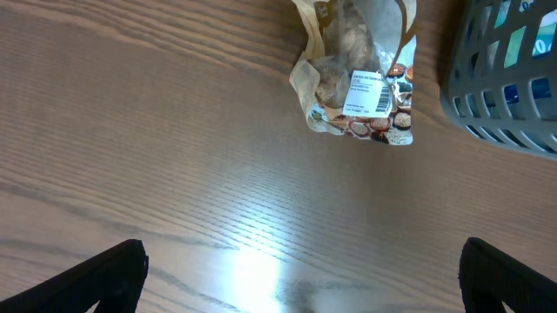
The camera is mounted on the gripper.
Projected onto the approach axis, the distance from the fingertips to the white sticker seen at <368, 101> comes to 18.3cm.
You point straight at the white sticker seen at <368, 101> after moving 8.0cm right and 0.4cm up.
